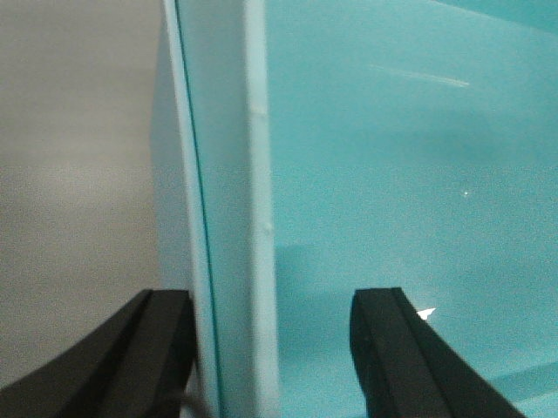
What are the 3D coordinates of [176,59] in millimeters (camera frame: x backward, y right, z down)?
(-118, -25, -35)

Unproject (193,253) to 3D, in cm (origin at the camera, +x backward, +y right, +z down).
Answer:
(-10.3, -1.8, 1.5)

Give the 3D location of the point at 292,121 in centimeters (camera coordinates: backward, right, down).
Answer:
(-20.4, 1.1, -3.2)

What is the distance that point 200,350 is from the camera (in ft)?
0.32

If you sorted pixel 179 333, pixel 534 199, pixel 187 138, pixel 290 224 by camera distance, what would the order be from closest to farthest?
pixel 179 333 → pixel 187 138 → pixel 290 224 → pixel 534 199

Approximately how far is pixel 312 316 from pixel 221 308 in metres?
0.11

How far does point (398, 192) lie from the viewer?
0.705 feet

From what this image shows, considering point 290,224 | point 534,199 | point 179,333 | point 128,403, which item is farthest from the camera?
point 534,199

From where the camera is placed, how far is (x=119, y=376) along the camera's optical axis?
7.5 centimetres

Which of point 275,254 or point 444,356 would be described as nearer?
point 444,356

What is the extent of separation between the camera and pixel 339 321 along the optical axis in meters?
0.20

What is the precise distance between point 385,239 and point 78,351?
0.513 feet

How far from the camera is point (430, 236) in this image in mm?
218

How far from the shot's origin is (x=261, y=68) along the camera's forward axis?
7.4cm

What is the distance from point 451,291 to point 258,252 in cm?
17.5

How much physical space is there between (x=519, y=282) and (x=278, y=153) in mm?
156

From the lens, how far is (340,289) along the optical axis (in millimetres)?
198

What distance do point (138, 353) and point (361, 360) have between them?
4.7cm

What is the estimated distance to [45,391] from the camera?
0.215ft

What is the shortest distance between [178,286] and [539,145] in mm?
236

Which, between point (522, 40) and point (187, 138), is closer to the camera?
point (187, 138)

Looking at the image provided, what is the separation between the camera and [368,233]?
202mm

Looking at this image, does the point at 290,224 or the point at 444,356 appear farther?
the point at 290,224
